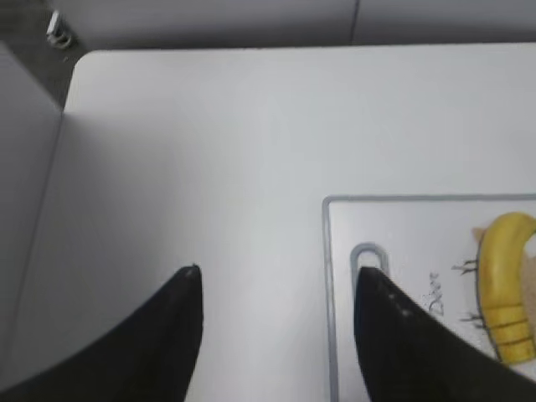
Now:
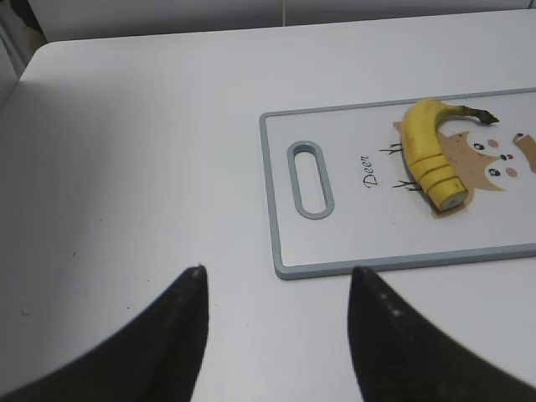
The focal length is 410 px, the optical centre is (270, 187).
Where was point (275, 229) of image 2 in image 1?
[333, 361]
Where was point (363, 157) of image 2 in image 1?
[432, 275]
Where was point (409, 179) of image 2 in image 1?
[478, 312]
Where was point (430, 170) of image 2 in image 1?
[504, 325]
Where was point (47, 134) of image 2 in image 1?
[103, 200]
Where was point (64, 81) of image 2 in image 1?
[112, 119]
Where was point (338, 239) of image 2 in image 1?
hidden
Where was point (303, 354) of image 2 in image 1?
out of view
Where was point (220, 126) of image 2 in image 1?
[280, 206]
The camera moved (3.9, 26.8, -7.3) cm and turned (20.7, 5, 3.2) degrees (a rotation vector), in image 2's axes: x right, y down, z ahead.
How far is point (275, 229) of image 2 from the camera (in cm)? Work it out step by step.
Match in image 1: (333, 361)
Lens distortion: small
Without the rotation = (333, 361) rotated by (-20.7, -5, -3.2) degrees = (325, 570)
Disparity in y = 570 − 229 = 341 px
Pixels from centre = 570 − 187 = 383 px
Depth = (focal length × move down − pixels from centre × move ahead) ÷ disparity = (410 × 26.8 − 383 × (-7.3)) ÷ 341 = (10988 − (-2795.9)) ÷ 341 = 13783.9 ÷ 341 = 40.4 cm
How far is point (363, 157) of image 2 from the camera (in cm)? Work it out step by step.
Match in image 1: (432, 275)
Lens distortion: small
Without the rotation = (432, 275) rotated by (-20.7, -5, -3.2) degrees = (423, 435)
Disparity in y = 435 − 157 = 278 px
Pixels from centre = 435 − 187 = 248 px
Depth = (focal length × move down − pixels from centre × move ahead) ÷ disparity = (410 × 26.8 − 248 × (-7.3)) ÷ 278 = (10988 − (-1810.4)) ÷ 278 = 12798.4 ÷ 278 = 46.0 cm
